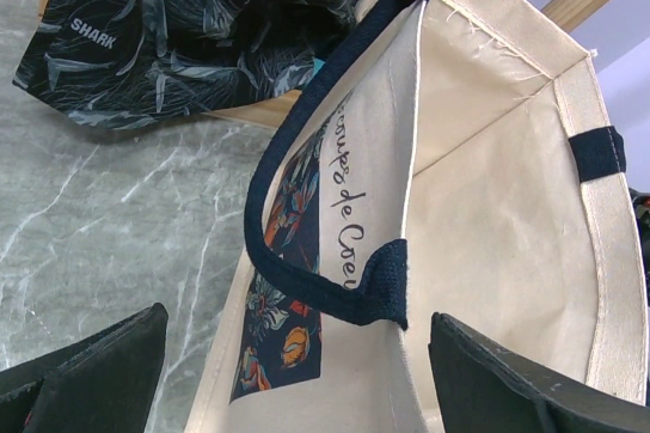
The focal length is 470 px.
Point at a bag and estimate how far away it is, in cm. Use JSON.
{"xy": [448, 160], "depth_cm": 44.5}
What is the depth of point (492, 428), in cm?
9.5
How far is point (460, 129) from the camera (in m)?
0.42
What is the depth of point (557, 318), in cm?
31.1
